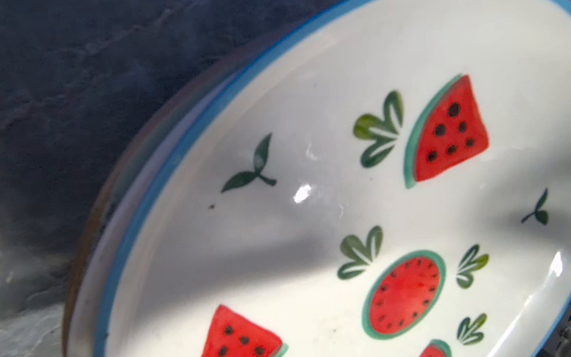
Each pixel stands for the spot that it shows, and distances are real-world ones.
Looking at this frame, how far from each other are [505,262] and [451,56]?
4.38 inches

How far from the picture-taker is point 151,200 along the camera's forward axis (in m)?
0.078

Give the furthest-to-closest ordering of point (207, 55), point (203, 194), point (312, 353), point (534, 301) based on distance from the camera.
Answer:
point (534, 301)
point (312, 353)
point (207, 55)
point (203, 194)

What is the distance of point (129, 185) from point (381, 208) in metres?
0.083

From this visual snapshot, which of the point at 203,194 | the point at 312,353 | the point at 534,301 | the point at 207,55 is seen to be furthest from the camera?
the point at 534,301

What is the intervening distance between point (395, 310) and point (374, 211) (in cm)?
5.3

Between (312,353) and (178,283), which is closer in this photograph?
(178,283)

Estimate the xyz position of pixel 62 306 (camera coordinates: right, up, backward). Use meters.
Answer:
(-0.075, -0.040, -0.111)

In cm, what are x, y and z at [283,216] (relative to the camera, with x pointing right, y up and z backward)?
(-0.1, -1.1, -10.4)

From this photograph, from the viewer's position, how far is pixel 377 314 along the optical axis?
0.145m

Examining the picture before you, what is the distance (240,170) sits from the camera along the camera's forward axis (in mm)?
90

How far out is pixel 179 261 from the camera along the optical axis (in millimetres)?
89

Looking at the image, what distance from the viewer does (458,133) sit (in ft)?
0.403

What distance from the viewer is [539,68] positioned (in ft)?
0.392

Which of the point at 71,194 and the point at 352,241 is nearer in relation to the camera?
the point at 71,194

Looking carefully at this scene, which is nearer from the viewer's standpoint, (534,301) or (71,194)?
(71,194)

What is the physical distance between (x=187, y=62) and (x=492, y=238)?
0.479ft

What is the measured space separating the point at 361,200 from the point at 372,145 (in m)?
0.018

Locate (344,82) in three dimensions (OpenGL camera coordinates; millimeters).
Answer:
(15, 23, -95)

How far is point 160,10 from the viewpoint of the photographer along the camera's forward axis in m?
0.100

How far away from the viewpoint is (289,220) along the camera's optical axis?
0.106 metres

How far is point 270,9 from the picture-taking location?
116mm

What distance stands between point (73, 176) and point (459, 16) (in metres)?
0.117
